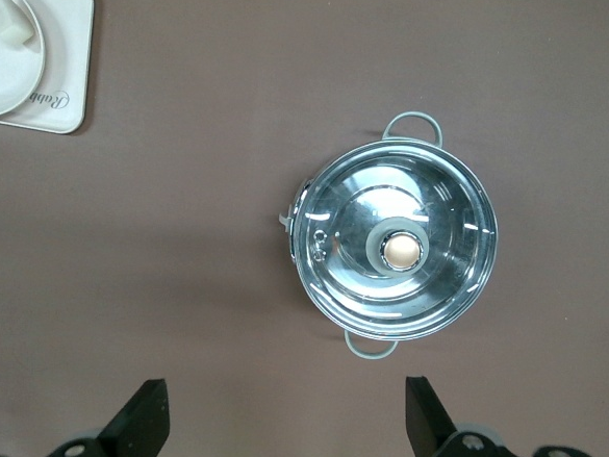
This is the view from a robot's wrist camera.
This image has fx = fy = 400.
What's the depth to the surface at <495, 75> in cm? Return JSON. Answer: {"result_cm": 57.0}
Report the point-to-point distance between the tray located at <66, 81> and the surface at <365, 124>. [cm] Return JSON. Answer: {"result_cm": 44.7}
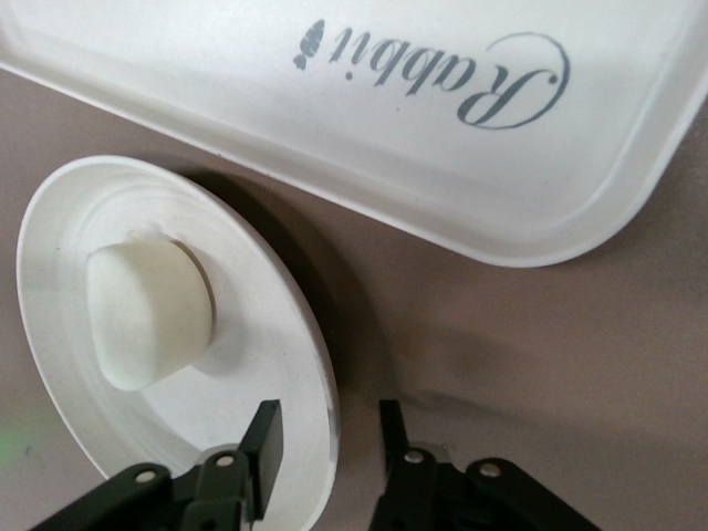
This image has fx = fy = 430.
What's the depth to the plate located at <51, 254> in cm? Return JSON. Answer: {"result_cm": 21.9}
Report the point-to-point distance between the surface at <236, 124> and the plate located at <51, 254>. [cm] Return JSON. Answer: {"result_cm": 13.2}
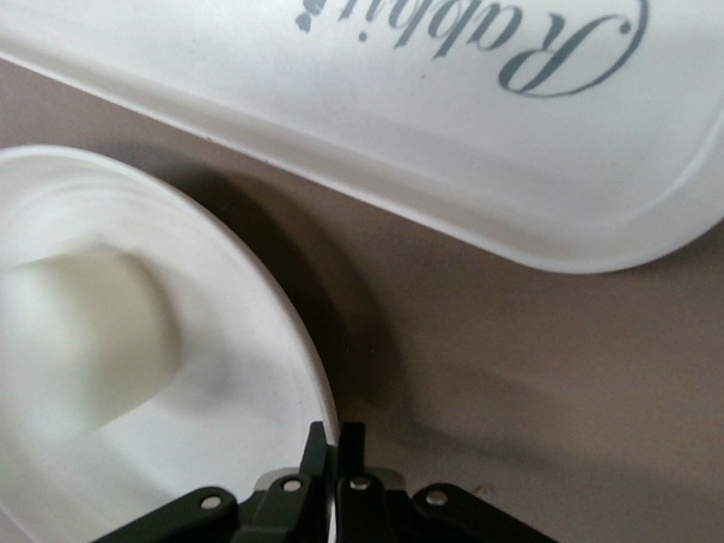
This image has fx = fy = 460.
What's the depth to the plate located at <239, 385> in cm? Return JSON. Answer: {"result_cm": 17.8}
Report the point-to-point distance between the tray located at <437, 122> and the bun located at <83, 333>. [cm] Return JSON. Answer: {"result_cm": 12.7}
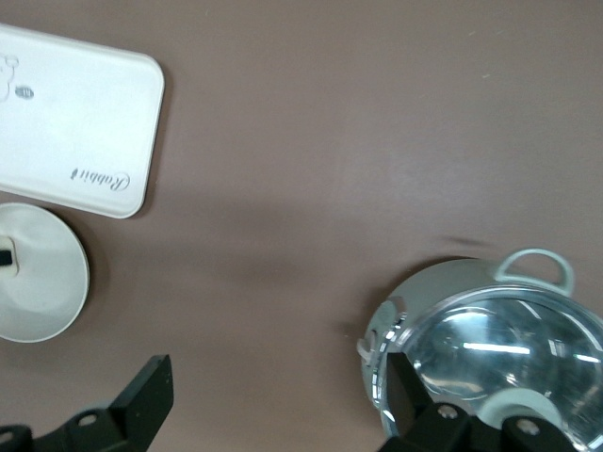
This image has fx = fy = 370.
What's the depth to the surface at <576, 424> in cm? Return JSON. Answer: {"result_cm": 38.2}
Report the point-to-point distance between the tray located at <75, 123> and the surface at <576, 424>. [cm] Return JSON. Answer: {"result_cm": 71.0}
